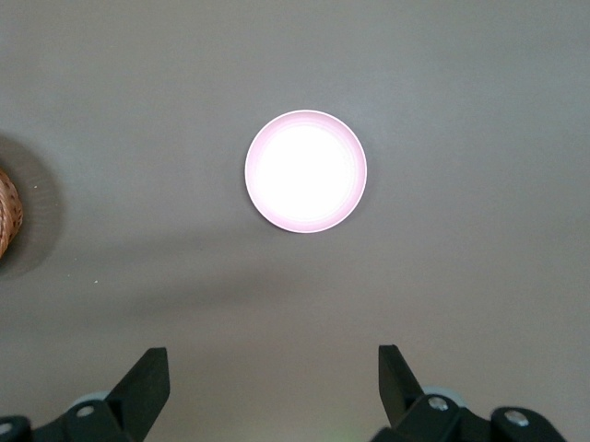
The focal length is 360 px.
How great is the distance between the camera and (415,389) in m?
0.115

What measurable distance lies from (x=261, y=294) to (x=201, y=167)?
0.784ft

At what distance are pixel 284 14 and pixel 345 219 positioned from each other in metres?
0.343

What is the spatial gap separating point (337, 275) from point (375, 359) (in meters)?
0.174

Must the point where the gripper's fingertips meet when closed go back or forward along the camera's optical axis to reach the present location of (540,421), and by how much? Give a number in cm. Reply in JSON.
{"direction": "back", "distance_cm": 7.0}

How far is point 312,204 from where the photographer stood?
59.4cm

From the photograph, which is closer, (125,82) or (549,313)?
(125,82)

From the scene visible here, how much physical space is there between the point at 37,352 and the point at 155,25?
59.2 cm

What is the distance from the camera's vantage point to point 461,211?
2.013 ft

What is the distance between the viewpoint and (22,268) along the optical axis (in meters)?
0.601

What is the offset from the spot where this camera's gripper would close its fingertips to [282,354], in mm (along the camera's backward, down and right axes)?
(-476, 179, -16)

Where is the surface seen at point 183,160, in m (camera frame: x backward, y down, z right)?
(-0.585, -0.102, -0.186)

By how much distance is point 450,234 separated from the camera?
2.030 ft

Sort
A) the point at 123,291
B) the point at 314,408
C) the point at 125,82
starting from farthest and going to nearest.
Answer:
the point at 314,408 > the point at 123,291 > the point at 125,82

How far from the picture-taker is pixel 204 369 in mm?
638

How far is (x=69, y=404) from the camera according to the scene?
0.638 metres

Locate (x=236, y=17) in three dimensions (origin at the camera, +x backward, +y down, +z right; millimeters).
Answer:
(-557, -324, -96)

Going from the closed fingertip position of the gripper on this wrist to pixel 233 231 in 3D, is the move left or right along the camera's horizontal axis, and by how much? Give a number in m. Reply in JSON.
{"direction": "left", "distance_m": 0.097}

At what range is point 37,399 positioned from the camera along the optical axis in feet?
2.081

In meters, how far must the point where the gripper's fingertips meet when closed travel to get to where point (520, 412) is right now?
0.099

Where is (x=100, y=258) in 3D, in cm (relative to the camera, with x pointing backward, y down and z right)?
(-60.4, 6.1, -33.4)

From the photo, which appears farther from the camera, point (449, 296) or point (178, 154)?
point (449, 296)

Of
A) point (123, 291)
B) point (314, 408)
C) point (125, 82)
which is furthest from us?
point (314, 408)

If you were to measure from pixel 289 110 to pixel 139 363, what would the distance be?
1.664ft

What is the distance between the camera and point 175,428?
0.652m

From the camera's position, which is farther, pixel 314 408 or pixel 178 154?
pixel 314 408

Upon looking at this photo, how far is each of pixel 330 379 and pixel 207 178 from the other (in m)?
0.421
